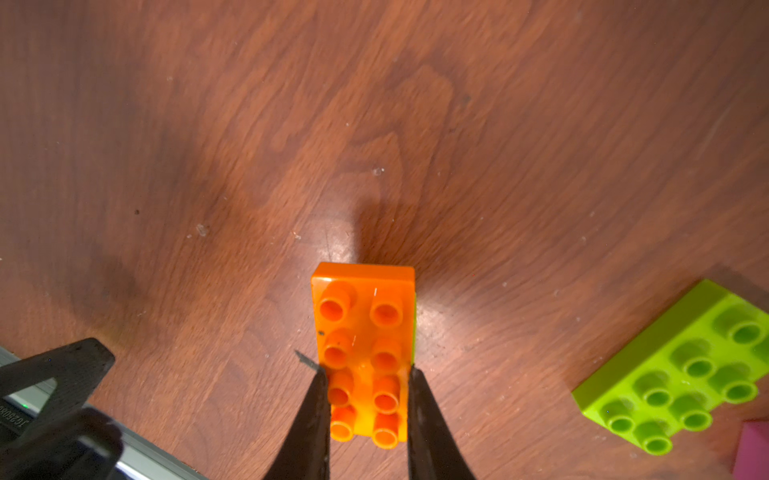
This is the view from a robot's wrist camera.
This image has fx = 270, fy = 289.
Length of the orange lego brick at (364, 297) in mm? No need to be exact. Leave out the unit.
61
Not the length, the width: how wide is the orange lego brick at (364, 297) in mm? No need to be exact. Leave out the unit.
31
